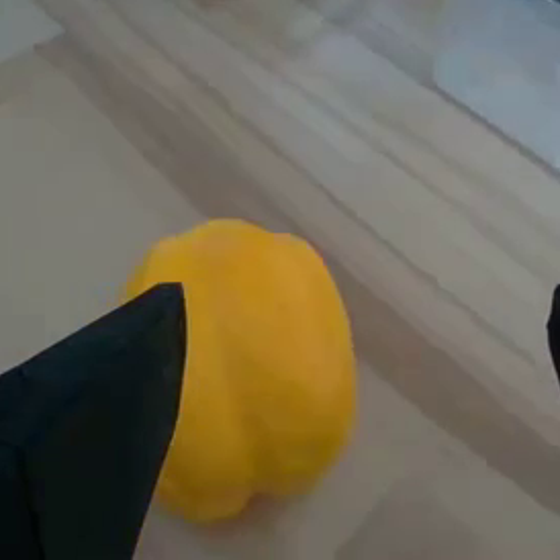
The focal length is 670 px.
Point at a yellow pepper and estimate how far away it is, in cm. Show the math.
Pixel: (246, 366)
Endpoints: (224, 219), (266, 496)
Size in pixels = sqrt((266 - 224)^2 + (496 - 219)^2) = 280 px
True size ≈ 8.2 cm
Depth = focal length * true size / size in pixels = 670 * 8.2 / 280 = 19.6 cm
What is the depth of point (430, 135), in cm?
33.4
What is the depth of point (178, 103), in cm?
32.5
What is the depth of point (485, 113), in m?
0.343
